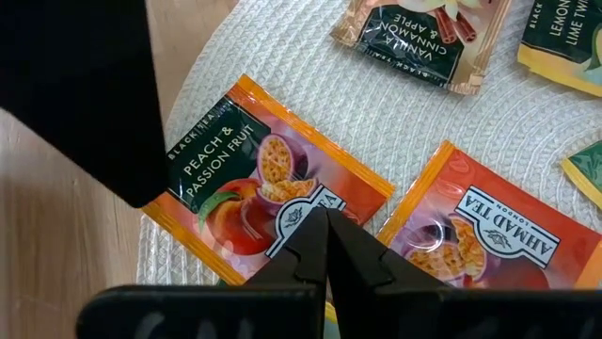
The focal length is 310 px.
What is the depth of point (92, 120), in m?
0.07
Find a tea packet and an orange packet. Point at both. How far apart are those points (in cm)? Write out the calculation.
Tea packet: at (561, 45), depth ~ 11.5 cm
Orange packet: at (258, 169), depth ~ 10.5 cm
Offset across the image ~ 12.3 cm
Depth offset = 11.5 - 10.5 = 1.0 cm
Distance = sqrt(offset across the image**2 + depth offset**2) = sqrt(12.3**2 + 1.0**2) = 12.3 cm
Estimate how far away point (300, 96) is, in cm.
11.5
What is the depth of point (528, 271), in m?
0.10
